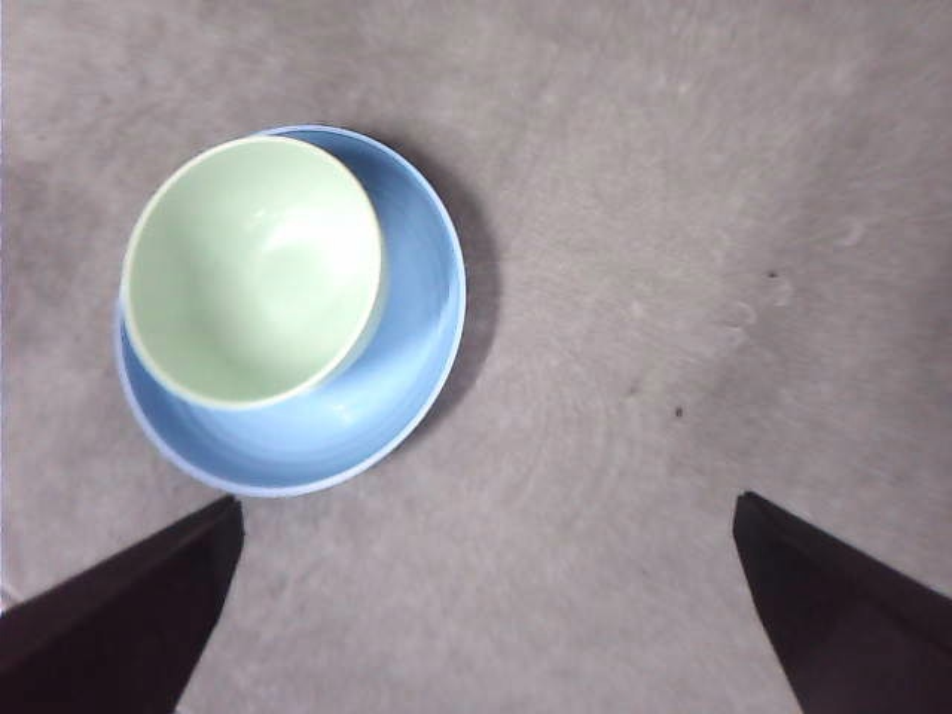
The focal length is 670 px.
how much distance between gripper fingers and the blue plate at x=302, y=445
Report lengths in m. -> 0.255 m from the fingertips.
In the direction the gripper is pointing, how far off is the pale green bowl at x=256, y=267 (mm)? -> 260 mm along the approach axis.
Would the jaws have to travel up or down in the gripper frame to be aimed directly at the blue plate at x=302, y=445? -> You'd move down.
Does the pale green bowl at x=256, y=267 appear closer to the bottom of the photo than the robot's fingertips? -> No.
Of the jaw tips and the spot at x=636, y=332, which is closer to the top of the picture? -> The spot at x=636, y=332 is nearer the top of the picture than the jaw tips.
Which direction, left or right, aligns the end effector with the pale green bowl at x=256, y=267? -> The answer is left.
